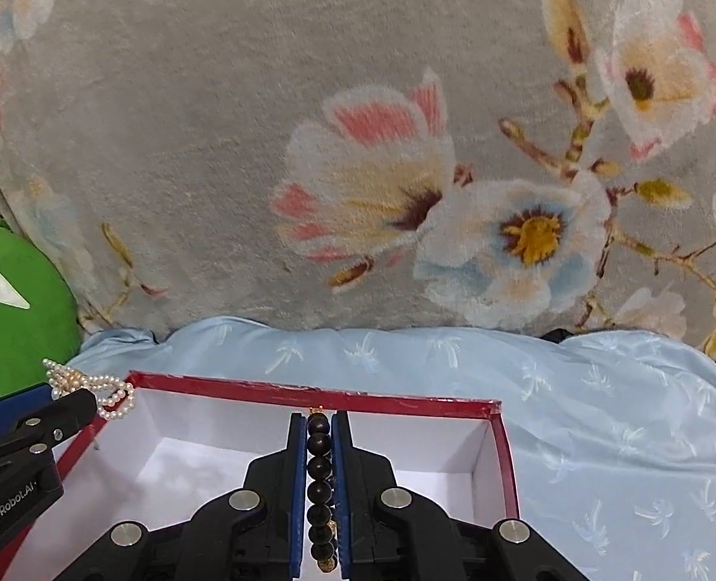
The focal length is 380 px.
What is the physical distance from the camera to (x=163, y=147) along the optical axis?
330mm

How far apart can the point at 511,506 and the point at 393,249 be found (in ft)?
0.878

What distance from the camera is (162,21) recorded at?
0.247m

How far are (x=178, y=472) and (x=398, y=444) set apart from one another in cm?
21.0

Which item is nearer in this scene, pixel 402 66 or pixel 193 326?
pixel 402 66

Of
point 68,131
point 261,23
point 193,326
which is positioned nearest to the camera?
point 261,23

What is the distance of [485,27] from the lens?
24.2cm

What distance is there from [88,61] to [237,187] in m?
0.224

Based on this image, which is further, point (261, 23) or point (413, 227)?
point (413, 227)

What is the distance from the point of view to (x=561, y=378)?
1.168 ft

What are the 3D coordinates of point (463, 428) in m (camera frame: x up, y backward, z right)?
(-0.106, -0.277, 0.084)

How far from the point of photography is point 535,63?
0.829 feet

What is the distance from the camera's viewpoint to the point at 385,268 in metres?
0.407

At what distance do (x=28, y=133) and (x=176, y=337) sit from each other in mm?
348

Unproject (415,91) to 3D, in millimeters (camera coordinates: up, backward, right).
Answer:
(165, -285, 50)

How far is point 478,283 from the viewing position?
404 mm

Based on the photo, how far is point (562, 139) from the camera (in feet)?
0.948
